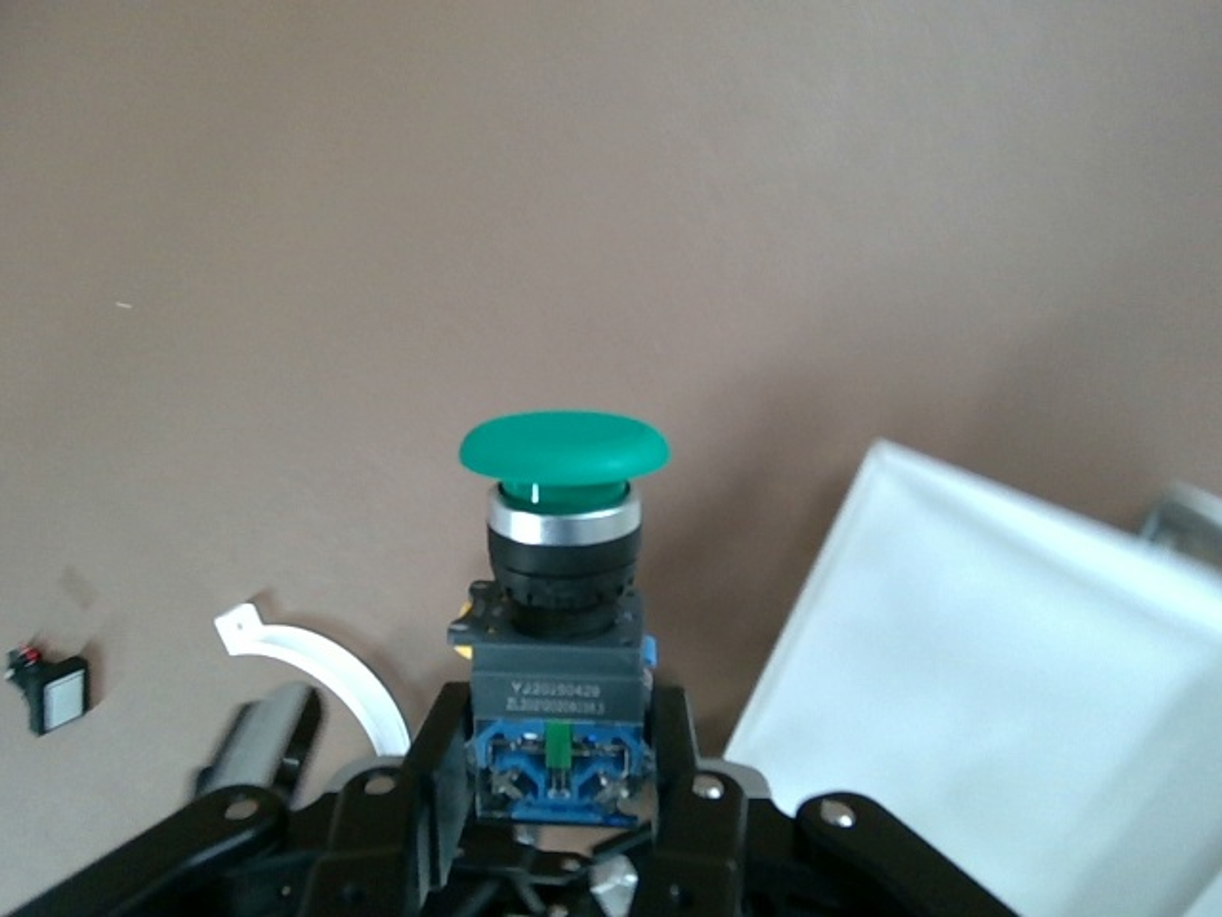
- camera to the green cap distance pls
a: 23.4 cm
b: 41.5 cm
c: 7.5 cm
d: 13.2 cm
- d
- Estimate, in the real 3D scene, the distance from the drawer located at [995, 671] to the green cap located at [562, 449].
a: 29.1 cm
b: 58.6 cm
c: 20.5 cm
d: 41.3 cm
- c
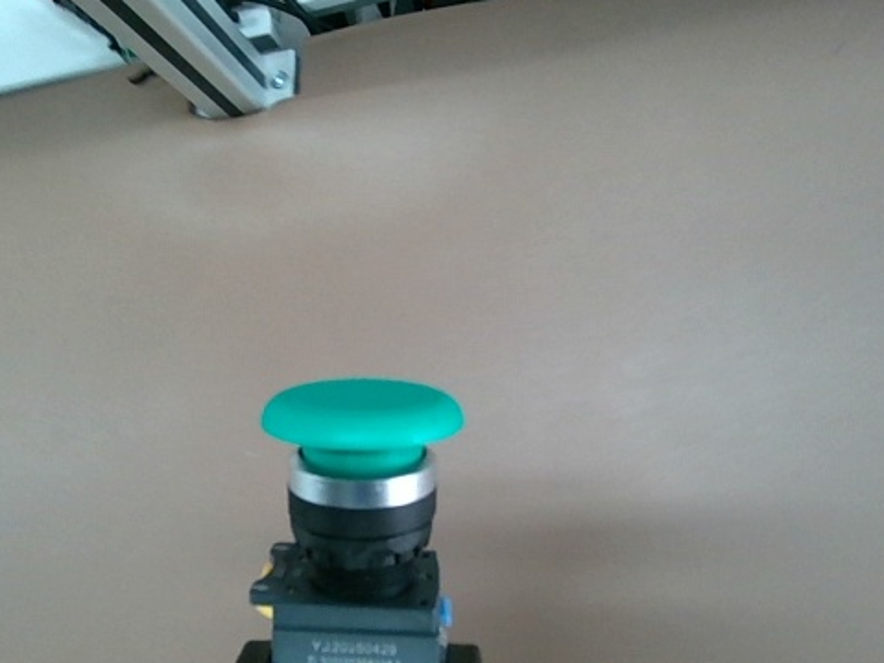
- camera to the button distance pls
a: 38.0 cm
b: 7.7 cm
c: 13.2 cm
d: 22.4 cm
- c
